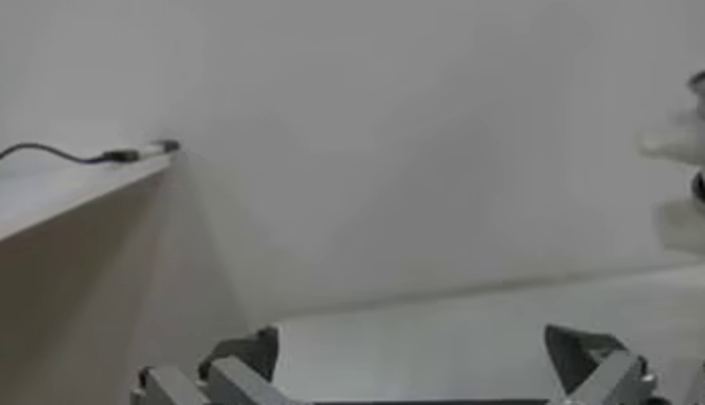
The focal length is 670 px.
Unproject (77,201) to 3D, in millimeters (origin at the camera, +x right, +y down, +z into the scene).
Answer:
(-236, -1, 581)

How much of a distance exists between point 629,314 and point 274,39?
453 mm

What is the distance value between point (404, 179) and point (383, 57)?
132 mm

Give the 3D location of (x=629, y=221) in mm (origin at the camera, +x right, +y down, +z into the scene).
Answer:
(291, 20, 689)

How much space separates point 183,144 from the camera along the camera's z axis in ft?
2.51

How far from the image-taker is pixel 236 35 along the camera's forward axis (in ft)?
2.38

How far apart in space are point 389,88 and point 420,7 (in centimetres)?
8.9

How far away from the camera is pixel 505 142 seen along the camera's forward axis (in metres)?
0.69

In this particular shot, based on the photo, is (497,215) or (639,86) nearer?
(639,86)

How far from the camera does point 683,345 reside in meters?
0.53

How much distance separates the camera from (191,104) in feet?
2.46

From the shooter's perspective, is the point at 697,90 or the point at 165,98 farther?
the point at 165,98

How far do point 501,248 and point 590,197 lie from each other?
0.11 meters

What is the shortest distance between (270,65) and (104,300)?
0.36 metres

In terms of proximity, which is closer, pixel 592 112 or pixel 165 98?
pixel 592 112

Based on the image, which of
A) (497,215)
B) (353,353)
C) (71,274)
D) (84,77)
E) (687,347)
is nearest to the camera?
(687,347)

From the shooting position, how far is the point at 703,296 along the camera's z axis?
60.9 centimetres

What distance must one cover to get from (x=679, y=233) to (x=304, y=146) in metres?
0.42

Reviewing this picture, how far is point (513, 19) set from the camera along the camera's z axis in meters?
0.67

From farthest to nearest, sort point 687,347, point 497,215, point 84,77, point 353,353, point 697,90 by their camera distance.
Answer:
point 84,77, point 497,215, point 353,353, point 687,347, point 697,90

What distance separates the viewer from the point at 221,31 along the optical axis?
726 mm

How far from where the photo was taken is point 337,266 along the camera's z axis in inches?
29.95

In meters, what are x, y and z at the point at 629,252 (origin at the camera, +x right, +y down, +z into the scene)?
(0.294, 0.052, 0.696)
